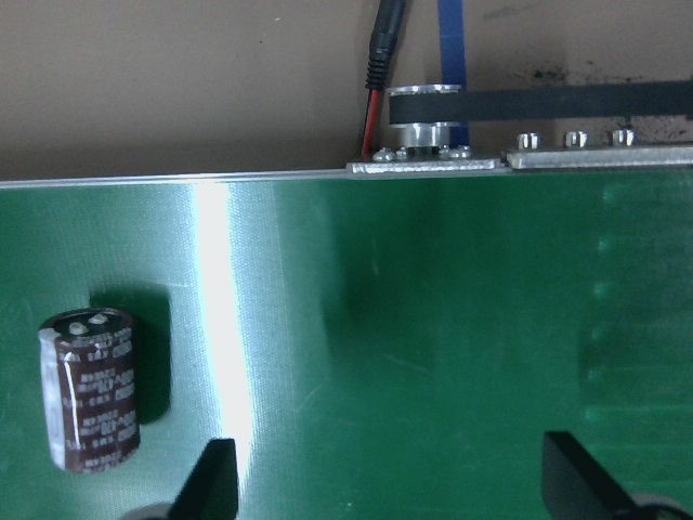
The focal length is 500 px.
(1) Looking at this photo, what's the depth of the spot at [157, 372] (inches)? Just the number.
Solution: 8
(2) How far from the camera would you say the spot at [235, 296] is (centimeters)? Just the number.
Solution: 18
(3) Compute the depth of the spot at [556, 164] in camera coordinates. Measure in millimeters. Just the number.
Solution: 152
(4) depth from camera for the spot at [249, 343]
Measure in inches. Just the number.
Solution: 7
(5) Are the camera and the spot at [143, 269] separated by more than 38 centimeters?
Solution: No.
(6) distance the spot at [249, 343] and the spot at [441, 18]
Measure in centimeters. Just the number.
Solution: 15
